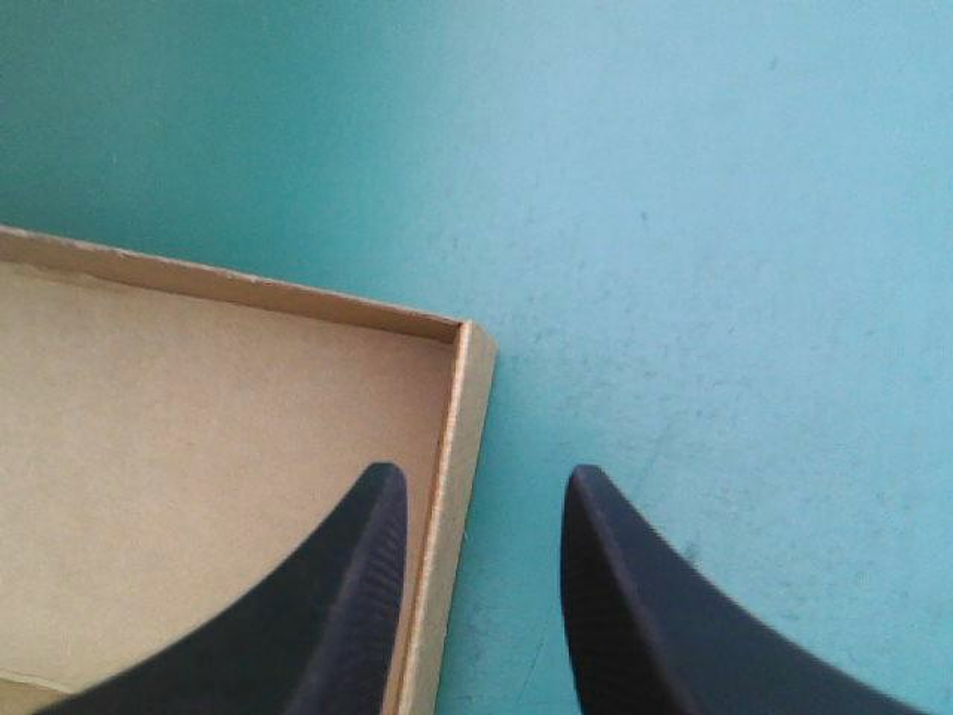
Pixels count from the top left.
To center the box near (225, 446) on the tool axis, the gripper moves 4 in left and 4 in down.
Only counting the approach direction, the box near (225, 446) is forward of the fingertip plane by 7 in.
